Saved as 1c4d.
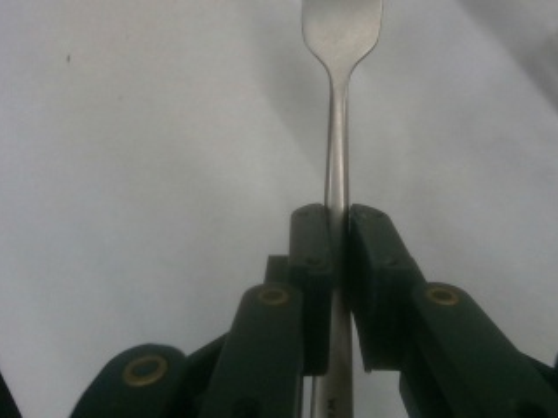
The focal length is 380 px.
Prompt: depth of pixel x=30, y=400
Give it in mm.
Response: 156 mm

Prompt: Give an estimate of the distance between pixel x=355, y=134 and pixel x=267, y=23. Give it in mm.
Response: 62 mm

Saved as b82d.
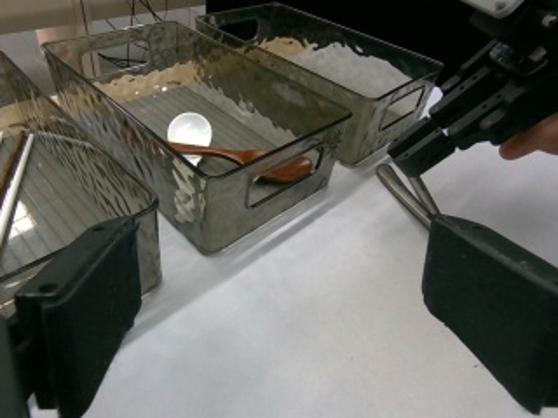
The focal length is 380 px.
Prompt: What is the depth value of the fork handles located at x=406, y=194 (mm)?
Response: 366 mm

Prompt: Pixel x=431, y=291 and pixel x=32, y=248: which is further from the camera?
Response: pixel x=32, y=248

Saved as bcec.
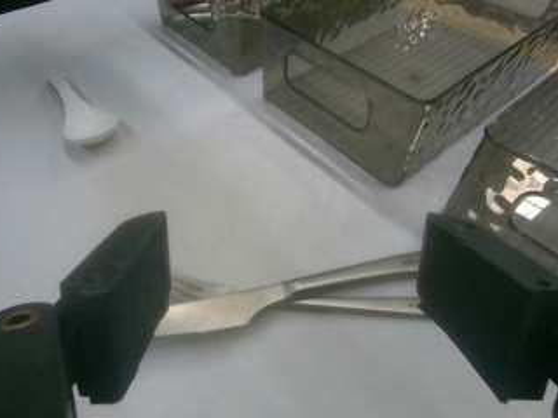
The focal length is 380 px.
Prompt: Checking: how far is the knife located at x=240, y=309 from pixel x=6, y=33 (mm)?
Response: 432 mm

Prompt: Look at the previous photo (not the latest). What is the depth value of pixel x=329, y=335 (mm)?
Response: 251 mm

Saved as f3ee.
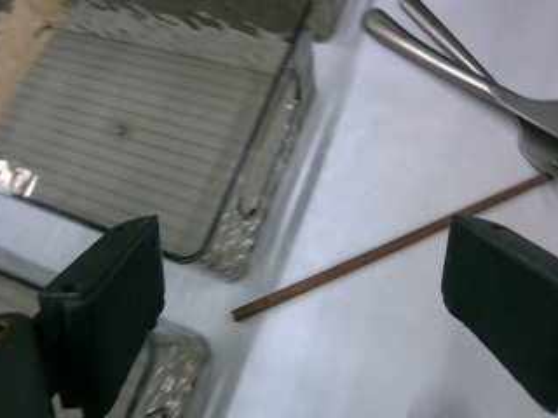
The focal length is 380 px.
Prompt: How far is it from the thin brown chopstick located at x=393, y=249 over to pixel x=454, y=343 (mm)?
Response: 59 mm

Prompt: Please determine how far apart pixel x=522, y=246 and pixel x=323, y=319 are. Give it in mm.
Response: 154 mm

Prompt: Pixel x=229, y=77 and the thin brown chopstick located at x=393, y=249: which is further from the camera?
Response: pixel x=229, y=77

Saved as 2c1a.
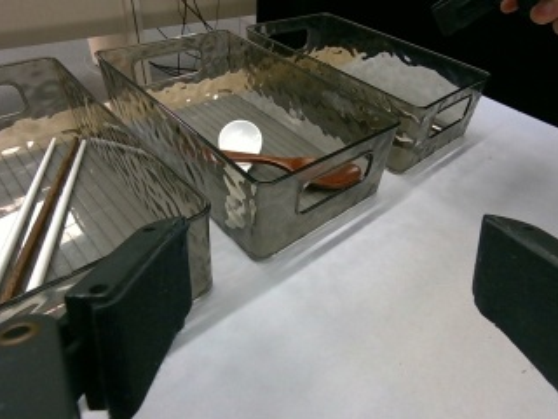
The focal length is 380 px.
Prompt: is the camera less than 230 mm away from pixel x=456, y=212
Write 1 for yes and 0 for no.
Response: 0

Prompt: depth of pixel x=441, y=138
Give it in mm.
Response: 408 mm

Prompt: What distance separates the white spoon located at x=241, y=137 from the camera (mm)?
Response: 378 mm

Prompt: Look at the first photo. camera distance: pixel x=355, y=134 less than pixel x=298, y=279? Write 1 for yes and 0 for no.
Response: 0

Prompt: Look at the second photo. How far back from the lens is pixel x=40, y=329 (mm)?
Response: 60 mm

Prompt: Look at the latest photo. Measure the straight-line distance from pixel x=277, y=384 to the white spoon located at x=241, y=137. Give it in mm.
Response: 237 mm

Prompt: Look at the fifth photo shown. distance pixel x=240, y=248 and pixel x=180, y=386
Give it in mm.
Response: 109 mm

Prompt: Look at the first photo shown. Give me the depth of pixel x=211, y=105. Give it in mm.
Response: 162 mm

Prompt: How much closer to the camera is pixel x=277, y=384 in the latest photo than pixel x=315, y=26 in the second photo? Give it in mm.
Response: 297 mm

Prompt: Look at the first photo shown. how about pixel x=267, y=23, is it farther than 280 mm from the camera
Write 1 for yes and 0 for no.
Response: 0

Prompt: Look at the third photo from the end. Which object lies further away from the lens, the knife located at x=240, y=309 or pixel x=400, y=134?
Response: pixel x=400, y=134

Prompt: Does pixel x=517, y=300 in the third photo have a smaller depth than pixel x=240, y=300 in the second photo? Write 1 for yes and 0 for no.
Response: 1

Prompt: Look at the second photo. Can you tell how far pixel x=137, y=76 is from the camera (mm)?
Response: 433 mm

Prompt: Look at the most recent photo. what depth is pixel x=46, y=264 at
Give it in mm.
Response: 269 mm

